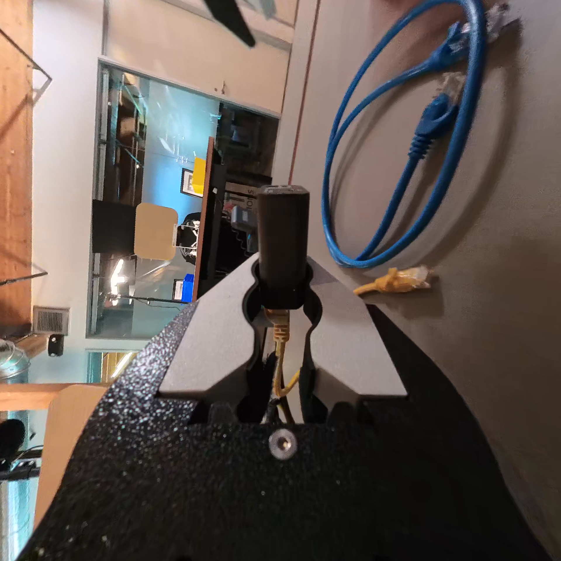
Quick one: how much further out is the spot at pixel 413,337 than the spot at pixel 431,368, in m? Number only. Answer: 0.07
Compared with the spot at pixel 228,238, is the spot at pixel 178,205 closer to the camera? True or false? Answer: False.
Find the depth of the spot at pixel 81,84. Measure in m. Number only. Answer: 2.96
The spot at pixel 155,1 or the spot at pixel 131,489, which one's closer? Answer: spot at pixel 131,489
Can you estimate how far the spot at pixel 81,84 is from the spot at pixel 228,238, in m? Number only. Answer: 3.30
